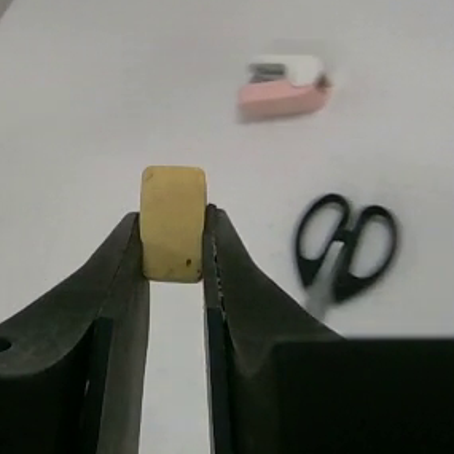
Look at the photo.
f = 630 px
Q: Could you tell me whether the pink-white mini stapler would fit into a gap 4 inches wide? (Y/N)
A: Y
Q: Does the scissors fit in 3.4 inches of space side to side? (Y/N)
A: Y
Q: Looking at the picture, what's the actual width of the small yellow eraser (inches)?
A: Around 0.5 inches across.
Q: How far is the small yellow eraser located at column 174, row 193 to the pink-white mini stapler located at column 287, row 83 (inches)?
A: Around 12.4 inches.
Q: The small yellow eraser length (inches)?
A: 0.9 inches end to end.
